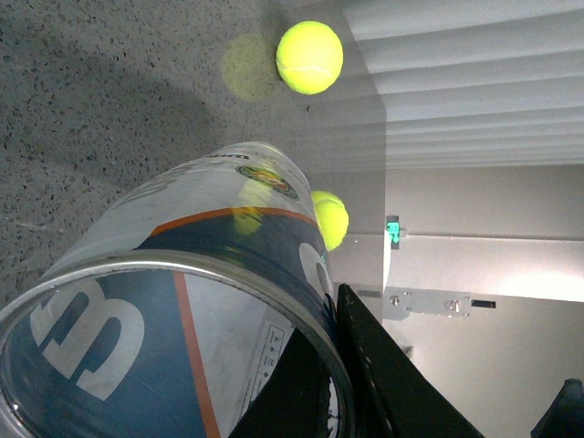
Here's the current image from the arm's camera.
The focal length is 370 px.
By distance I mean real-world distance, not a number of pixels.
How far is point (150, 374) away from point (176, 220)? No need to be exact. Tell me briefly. About 6 cm.
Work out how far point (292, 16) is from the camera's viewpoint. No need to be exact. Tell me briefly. 41 cm from the camera.
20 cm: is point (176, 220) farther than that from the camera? Nope.
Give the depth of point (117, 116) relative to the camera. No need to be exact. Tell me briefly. 19 cm or so.
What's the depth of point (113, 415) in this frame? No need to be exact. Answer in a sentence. It's about 10 cm away.
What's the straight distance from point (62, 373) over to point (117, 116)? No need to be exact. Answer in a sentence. It comes to 14 cm.
